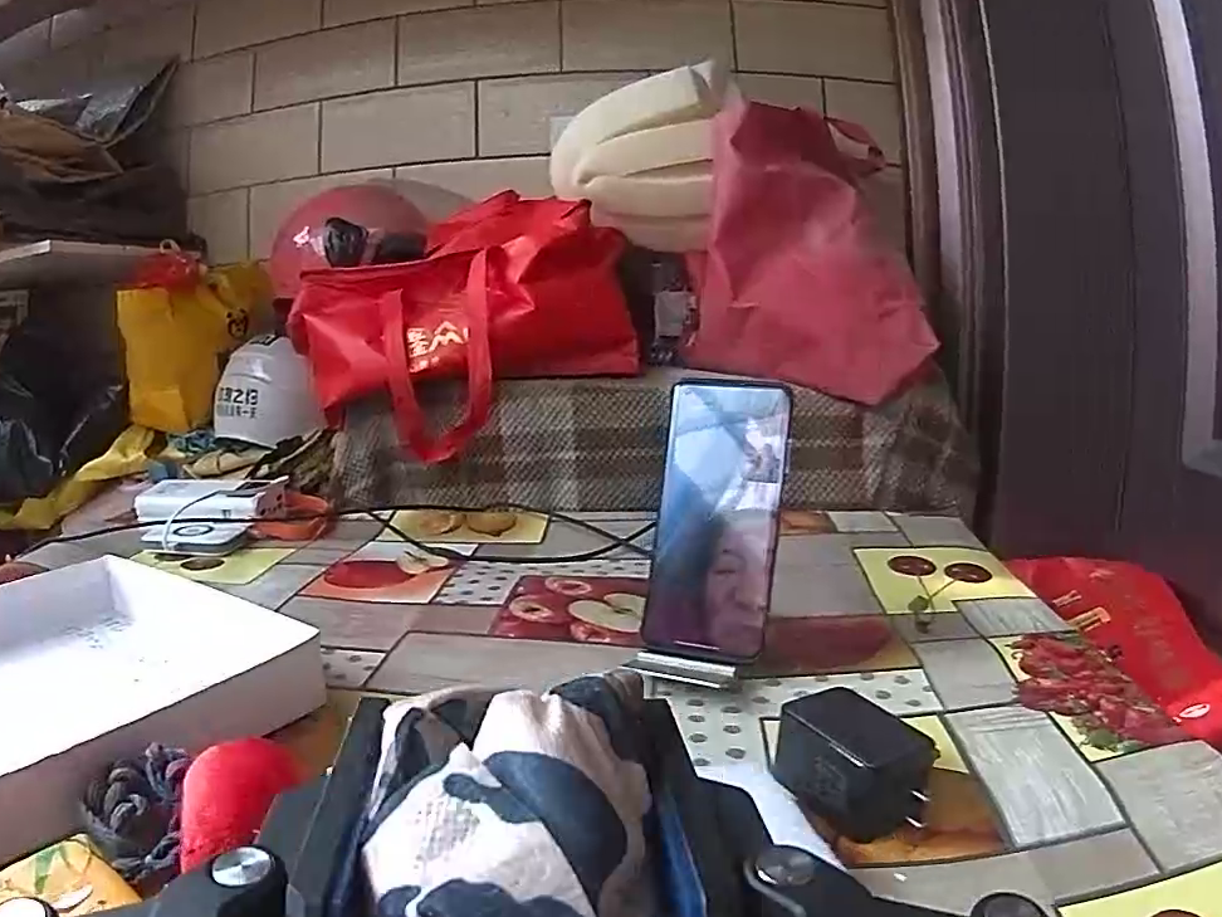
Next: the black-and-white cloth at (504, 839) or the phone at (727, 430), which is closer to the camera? The black-and-white cloth is the nearer one.
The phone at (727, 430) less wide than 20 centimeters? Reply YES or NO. YES
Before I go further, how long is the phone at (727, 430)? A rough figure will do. around 16 centimeters
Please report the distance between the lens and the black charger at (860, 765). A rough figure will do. 26 centimeters from the camera.
